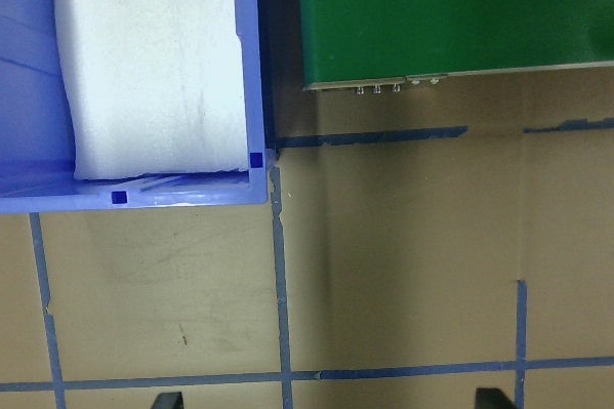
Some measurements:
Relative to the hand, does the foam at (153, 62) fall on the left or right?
left

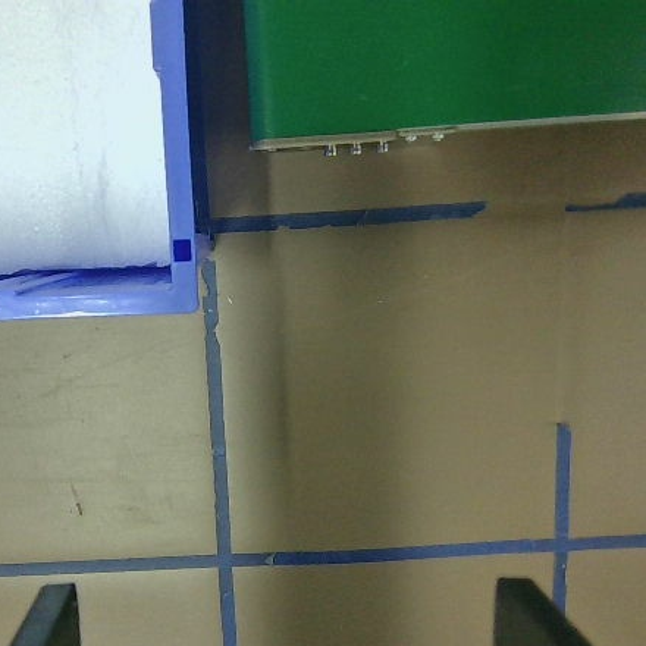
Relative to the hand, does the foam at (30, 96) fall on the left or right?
left

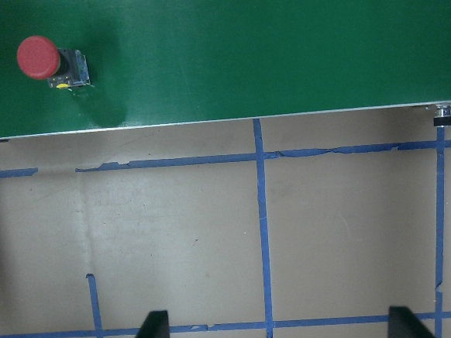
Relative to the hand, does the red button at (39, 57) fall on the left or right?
left

